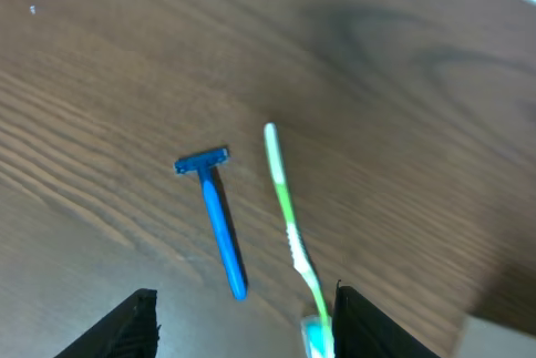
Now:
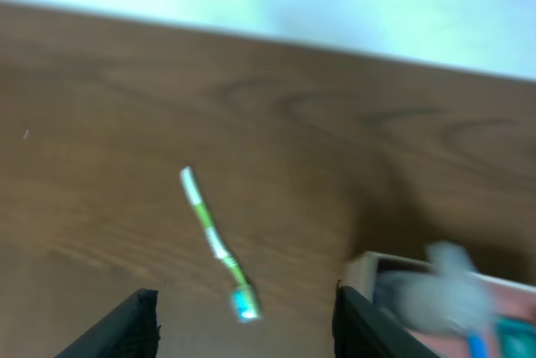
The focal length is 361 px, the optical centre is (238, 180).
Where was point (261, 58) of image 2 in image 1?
out of view
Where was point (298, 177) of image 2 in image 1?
[426, 176]
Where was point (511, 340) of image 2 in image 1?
out of view
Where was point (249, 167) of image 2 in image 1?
[360, 144]
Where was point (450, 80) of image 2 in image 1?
out of view
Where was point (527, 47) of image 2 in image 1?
out of view
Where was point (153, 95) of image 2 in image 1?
out of view
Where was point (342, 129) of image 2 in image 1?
[502, 119]
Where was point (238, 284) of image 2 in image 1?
[316, 313]
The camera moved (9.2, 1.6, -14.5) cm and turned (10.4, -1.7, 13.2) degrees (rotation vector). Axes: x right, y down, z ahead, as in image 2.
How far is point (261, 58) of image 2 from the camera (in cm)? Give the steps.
In image 1: out of view, so can't triangulate
Depth by eye ≈ 49.3 cm
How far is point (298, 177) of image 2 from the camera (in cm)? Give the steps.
In image 1: (426, 176)
Lens distortion: small
With the camera's turn undone = (426, 176) rotated by (-10.4, 1.7, -13.2) degrees = (442, 197)
Parallax in x = 442 - 298 = 144 px
Pixels from centre = 442 - 238 = 204 px
Depth = (focal length * move right - pixels from centre * move ahead) / parallax = (361 * 9.2 - 204 * (-14.5)) / 144 = (3321.2 - (-2958)) / 144 = 6279.2 / 144 = 43.6 cm
